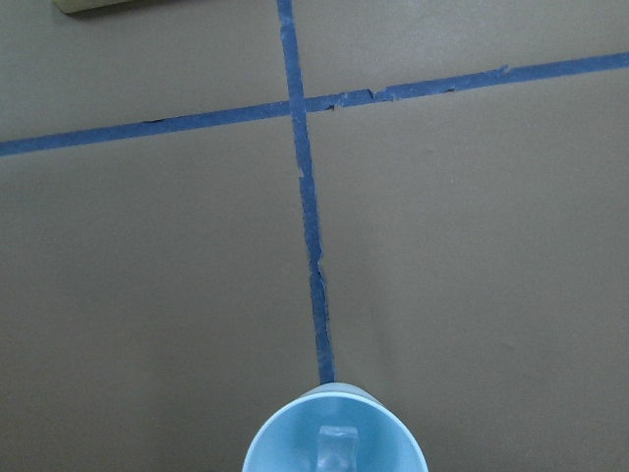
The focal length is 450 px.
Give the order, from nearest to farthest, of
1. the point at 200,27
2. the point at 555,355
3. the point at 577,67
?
the point at 555,355 → the point at 577,67 → the point at 200,27

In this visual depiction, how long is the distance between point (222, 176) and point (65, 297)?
0.415 ft

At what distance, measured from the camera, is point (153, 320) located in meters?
0.28

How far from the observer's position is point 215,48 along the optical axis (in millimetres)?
305

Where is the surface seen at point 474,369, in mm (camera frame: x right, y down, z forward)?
(93, 79, 265)

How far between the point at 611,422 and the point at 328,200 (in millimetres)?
207

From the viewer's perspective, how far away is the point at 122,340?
28.3 centimetres

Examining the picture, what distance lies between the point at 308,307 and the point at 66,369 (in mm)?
156

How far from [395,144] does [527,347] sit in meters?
0.14

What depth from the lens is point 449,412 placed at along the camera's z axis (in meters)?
0.26

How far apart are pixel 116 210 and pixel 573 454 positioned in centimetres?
31.1

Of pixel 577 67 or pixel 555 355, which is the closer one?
pixel 555 355

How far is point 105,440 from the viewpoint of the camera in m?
0.28

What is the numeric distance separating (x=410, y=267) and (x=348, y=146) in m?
0.09

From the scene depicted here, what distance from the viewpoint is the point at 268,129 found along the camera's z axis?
0.966ft

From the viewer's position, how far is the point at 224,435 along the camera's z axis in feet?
0.89

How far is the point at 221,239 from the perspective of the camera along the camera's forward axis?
0.29 meters

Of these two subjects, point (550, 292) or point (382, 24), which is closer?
point (550, 292)

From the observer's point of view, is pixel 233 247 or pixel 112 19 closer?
pixel 233 247

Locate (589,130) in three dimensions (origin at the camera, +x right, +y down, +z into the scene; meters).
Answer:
(0.168, -0.064, 0.279)

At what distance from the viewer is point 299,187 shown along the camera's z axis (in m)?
0.29

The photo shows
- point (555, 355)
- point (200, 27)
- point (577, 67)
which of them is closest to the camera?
point (555, 355)

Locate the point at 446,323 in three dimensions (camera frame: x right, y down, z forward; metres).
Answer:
(0.078, 0.053, 0.270)
